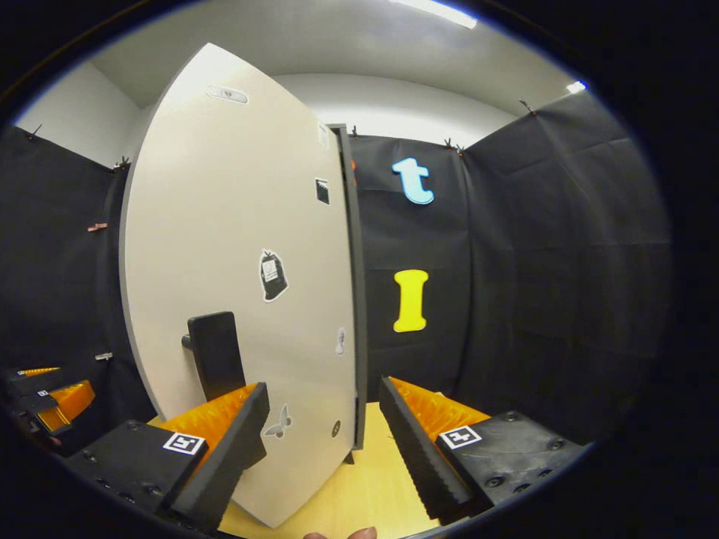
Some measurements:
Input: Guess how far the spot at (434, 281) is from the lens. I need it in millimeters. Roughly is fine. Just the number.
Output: 1162
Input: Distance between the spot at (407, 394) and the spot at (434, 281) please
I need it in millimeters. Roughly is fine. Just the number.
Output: 1099
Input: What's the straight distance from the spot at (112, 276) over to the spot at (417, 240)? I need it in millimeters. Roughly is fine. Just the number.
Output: 1354
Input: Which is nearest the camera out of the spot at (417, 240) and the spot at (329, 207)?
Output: spot at (329, 207)
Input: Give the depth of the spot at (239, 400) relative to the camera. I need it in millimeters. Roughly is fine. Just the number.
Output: 105
